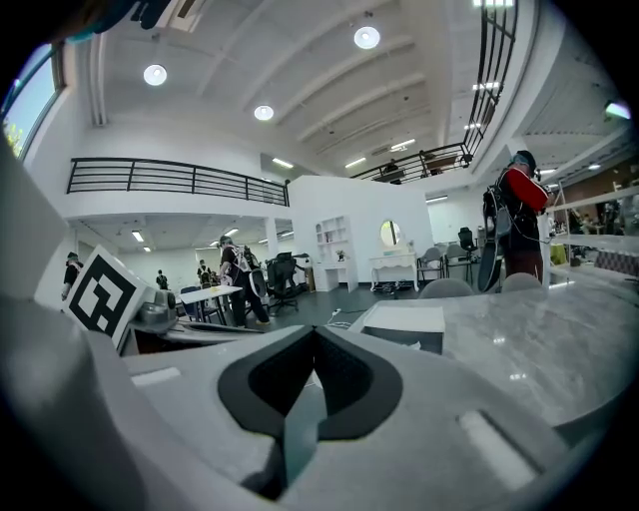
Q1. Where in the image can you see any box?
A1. (404, 333)

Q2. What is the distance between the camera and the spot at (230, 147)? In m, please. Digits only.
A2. 3.88

